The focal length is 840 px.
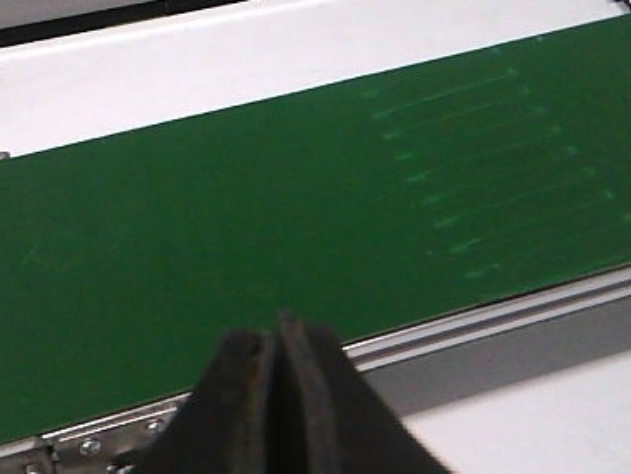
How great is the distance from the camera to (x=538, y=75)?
1.424 feet

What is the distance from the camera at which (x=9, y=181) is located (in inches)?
15.35

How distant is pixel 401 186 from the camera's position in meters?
0.39

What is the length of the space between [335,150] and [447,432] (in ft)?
0.46

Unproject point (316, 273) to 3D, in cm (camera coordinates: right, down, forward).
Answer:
(0.0, 1.5, 35.5)

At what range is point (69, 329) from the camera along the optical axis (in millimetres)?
338

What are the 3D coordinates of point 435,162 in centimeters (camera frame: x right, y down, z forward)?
(5.6, -3.5, 39.6)

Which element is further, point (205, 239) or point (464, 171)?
point (464, 171)

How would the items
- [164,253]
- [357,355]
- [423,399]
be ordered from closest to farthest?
1. [357,355]
2. [164,253]
3. [423,399]

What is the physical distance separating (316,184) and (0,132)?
0.23 metres

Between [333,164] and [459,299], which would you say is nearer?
[459,299]

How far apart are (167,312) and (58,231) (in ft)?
0.23

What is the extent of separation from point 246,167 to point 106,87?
0.18 meters

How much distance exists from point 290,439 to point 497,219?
0.945 ft

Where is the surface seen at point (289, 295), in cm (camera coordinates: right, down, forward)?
(-1.1, 2.4, 34.9)

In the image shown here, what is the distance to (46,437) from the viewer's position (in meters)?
0.31

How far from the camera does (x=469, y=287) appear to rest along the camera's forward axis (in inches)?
13.78

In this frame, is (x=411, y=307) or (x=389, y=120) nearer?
(x=411, y=307)

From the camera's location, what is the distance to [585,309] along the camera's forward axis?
0.37m

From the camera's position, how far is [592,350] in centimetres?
40.5

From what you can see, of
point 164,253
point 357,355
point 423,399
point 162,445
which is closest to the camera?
point 162,445

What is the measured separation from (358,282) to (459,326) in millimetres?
44

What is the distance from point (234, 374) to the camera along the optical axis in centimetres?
9.6
